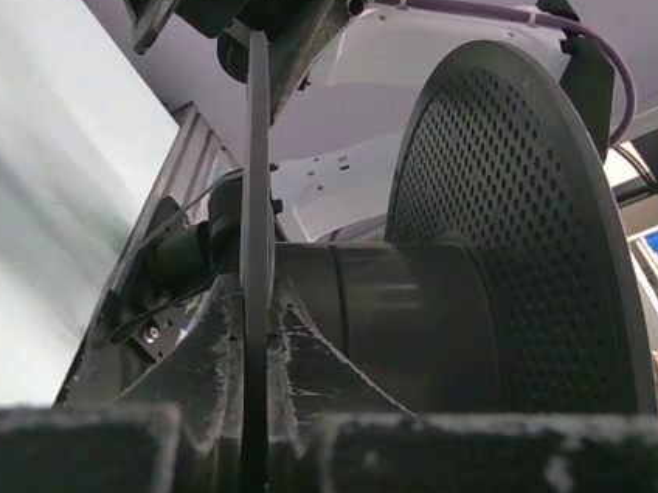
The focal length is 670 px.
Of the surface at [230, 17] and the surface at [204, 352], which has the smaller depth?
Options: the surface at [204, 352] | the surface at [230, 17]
the surface at [204, 352]
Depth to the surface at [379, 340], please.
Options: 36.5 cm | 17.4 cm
17.4 cm
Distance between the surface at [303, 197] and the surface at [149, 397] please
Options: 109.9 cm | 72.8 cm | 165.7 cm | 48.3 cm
48.3 cm
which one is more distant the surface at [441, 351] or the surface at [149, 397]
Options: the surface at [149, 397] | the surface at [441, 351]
the surface at [441, 351]
